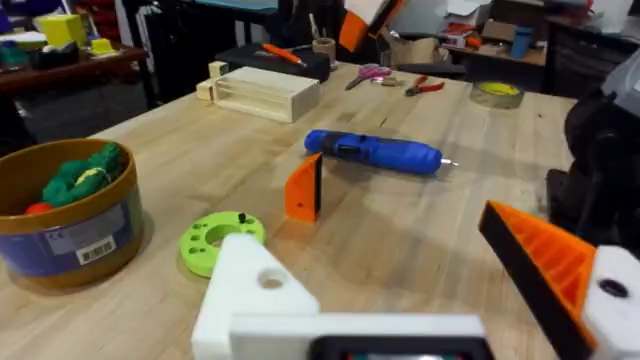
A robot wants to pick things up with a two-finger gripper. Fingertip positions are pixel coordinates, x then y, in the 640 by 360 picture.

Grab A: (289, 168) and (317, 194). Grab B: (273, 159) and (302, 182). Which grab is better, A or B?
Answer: A

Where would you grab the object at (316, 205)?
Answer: [[283, 167], [326, 193]]

